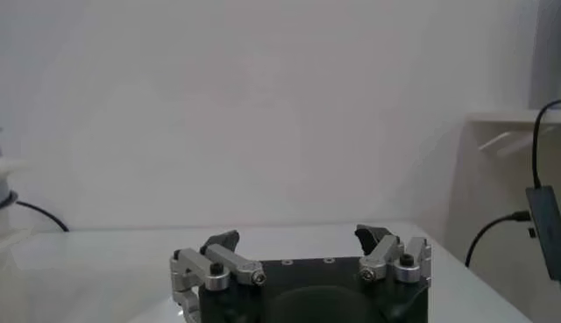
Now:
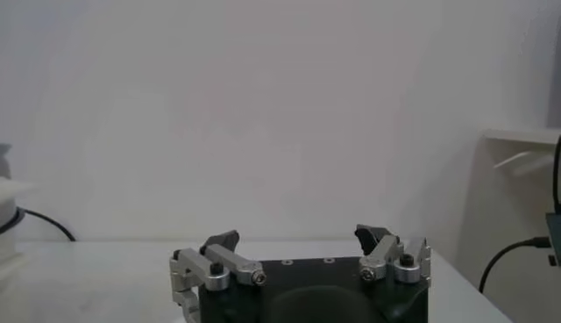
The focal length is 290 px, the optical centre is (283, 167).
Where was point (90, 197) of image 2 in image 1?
[83, 187]
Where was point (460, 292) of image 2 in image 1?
[447, 265]
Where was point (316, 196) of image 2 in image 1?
[307, 180]
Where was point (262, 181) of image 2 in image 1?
[254, 166]
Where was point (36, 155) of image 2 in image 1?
[25, 146]
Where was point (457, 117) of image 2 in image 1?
[443, 100]
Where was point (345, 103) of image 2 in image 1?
[335, 88]
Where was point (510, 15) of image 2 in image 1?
[492, 0]
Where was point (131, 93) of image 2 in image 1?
[121, 81]
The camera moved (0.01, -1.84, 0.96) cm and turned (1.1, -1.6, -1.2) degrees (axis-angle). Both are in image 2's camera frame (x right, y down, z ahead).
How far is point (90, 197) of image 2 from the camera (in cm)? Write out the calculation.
In image 1: (83, 187)
Lens distortion: small
Corrected for the turn = (83, 187) rotated by (-1.1, 1.6, 1.2) degrees = (94, 188)
Disparity in y = 188 - 197 = -9 px, too small to triangulate
Depth by eye ≈ 58.6 cm
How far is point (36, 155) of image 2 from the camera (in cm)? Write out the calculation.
In image 1: (25, 146)
Lens distortion: small
Corrected for the turn = (25, 146) rotated by (-1.1, 1.6, 1.2) degrees = (40, 147)
Disparity in y = 147 - 155 = -8 px, too small to triangulate
Depth by eye ≈ 57.1 cm
